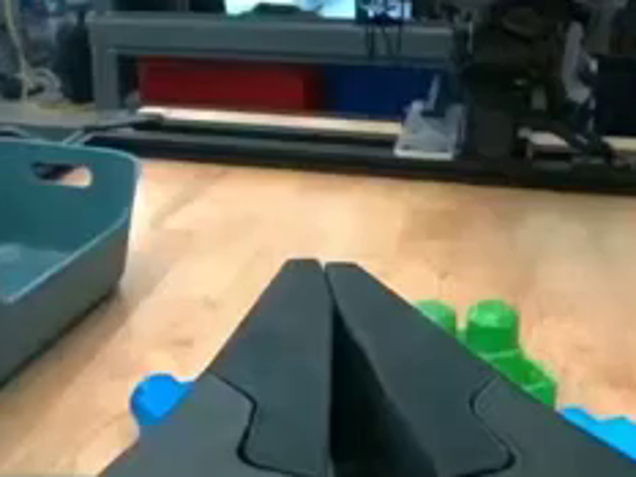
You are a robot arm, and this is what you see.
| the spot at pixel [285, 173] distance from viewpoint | 79 cm |
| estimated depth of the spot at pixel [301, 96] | 254 cm |
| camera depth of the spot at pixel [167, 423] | 7 cm |
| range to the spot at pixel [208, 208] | 70 cm |
